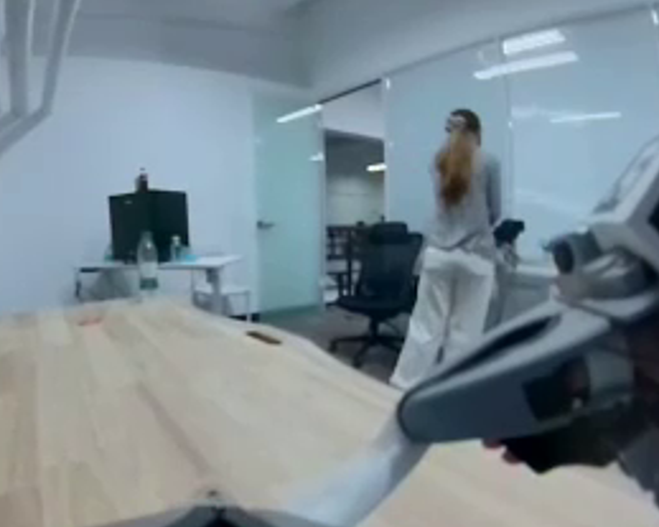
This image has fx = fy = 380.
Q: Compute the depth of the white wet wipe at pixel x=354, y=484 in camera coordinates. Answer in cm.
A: About 16.8 cm
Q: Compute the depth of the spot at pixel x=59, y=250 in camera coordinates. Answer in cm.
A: About 254.5 cm
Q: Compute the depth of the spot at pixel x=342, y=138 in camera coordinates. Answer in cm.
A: About 441.1 cm
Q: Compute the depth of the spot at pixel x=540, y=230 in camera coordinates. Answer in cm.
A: About 272.7 cm
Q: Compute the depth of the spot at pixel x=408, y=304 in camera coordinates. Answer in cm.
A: About 287.1 cm
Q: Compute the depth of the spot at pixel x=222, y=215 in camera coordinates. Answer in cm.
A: About 359.2 cm
